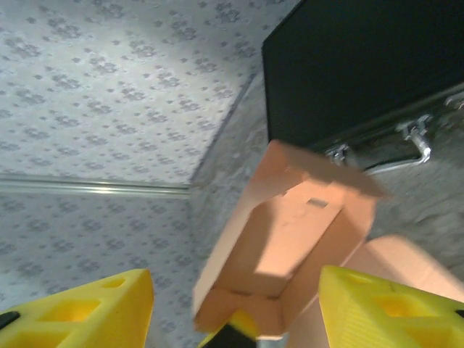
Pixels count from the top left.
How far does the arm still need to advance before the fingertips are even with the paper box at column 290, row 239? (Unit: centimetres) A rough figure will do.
It's 15 centimetres.
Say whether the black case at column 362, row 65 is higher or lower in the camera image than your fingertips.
The black case at column 362, row 65 is higher in the camera image.
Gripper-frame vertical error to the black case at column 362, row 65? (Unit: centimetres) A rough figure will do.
Move the gripper 5 centimetres up.
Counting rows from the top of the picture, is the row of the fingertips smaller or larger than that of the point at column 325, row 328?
The row number is smaller for the fingertips.
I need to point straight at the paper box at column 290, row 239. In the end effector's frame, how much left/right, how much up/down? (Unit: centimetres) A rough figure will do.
It's 6 centimetres to the right and 10 centimetres down in the gripper's frame.
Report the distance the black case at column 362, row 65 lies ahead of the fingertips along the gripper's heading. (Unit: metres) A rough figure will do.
The black case at column 362, row 65: 0.23 metres.
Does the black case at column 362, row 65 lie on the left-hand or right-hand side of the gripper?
Confirmed: right.
